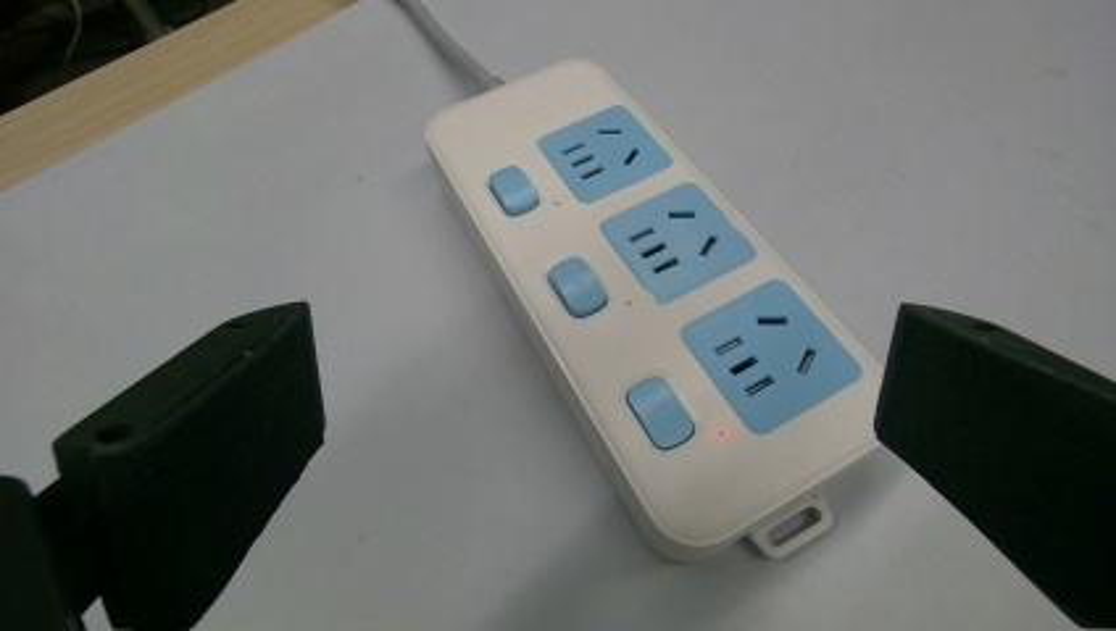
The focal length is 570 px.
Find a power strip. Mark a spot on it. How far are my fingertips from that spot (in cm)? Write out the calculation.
Where the fingertips would meet: at (609, 326), depth ≈ 11.2 cm
Power strip: at (714, 374), depth ≈ 14.6 cm
Forward = object depth − fingertip depth = 14.6 − 11.2 = 3.4 cm
Right of the fingertips ≈ 3.0 cm
Down from the fingertips ≈ 1.3 cm
Total distance = √(forward² + right² + down²) = √(3.4² + 3.0² + 1.3²) = 4.7 cm
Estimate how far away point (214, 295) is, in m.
0.206
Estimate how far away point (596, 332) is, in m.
0.155
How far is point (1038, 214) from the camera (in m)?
0.196
